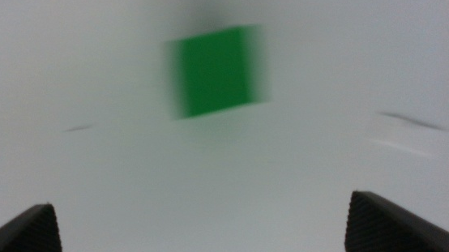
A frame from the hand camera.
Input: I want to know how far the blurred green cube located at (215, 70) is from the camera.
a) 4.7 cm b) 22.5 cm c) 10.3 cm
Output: b
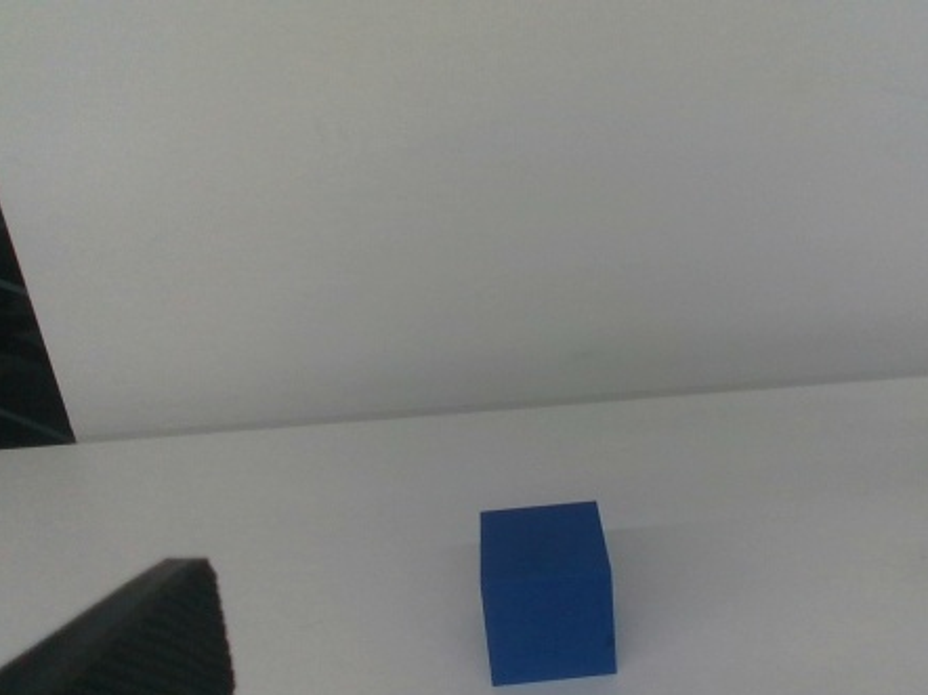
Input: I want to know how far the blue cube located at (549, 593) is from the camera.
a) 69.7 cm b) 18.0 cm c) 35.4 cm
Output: c
